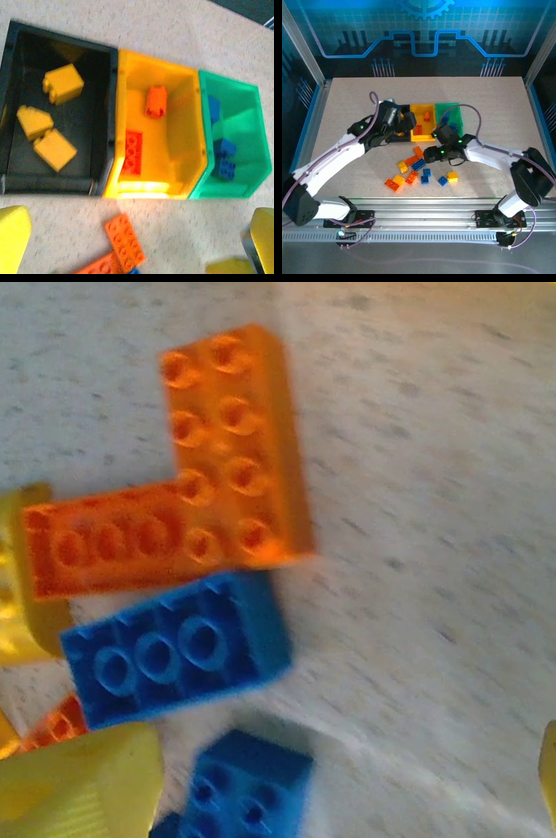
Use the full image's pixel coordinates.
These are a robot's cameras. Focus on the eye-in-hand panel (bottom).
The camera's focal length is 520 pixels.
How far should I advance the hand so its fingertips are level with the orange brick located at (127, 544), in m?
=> The orange brick located at (127, 544) is 0.079 metres ahead.
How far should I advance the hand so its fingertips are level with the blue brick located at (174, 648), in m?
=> The blue brick located at (174, 648) is 0.051 metres ahead.
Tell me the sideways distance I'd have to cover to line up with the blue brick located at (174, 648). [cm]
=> Close to 4.9 centimetres to the left.
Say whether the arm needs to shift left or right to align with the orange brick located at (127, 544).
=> For the orange brick located at (127, 544), it's left.
